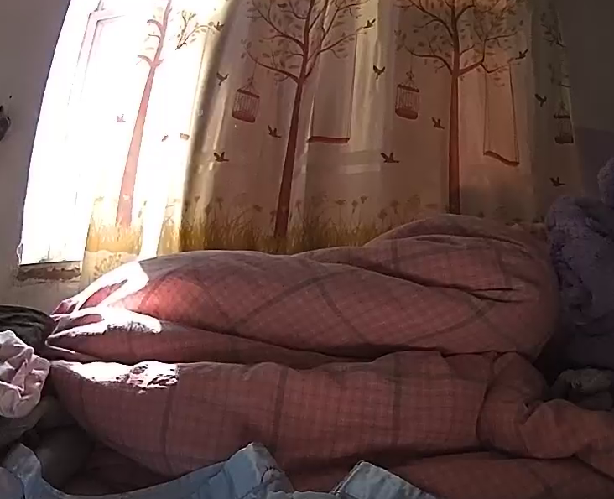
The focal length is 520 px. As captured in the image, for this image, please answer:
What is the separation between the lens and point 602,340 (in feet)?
1.738

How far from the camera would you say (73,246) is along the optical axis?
5.191ft

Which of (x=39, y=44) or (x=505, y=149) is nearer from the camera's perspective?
(x=505, y=149)

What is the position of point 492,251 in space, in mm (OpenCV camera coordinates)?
(202, -2, 541)

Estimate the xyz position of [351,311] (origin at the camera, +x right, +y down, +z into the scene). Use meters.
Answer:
(0.046, 0.065, 0.536)

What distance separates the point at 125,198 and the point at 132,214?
5.6cm

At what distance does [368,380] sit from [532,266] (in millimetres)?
227

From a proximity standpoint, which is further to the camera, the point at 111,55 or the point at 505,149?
the point at 111,55

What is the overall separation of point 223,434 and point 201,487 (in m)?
0.055

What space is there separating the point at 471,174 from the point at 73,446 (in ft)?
4.172

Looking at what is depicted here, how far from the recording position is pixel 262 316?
571mm

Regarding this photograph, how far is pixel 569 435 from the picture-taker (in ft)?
1.371

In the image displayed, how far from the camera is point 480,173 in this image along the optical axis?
4.737ft

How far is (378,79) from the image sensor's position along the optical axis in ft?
4.629

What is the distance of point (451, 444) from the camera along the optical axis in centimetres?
46.5

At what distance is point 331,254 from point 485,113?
1.072m

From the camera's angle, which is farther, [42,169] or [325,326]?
[42,169]

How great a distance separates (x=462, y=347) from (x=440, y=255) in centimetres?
10.3

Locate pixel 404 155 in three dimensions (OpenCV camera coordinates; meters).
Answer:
(0.259, -0.265, 1.397)

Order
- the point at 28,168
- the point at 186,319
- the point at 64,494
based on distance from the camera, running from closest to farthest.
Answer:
the point at 64,494, the point at 186,319, the point at 28,168

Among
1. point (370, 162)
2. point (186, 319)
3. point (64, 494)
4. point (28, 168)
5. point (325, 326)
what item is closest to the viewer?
point (64, 494)

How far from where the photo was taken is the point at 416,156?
1.411 m

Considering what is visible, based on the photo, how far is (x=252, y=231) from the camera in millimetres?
1494
